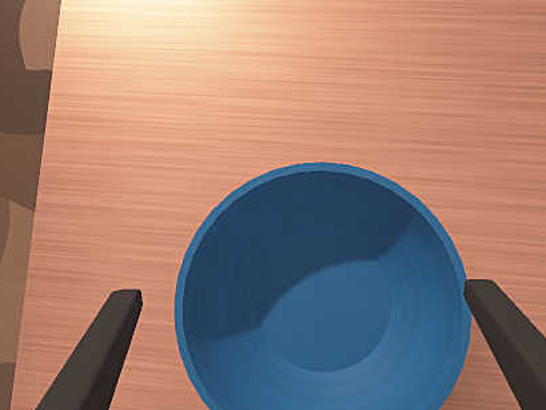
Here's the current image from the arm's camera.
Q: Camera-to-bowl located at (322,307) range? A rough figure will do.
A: 212 mm
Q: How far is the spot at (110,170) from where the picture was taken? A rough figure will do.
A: 234 mm
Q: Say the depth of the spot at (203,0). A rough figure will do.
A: 235 mm
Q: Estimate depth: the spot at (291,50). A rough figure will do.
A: 227 mm
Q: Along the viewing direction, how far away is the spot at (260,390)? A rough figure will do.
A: 202 mm
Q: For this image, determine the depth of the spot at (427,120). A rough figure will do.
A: 217 mm
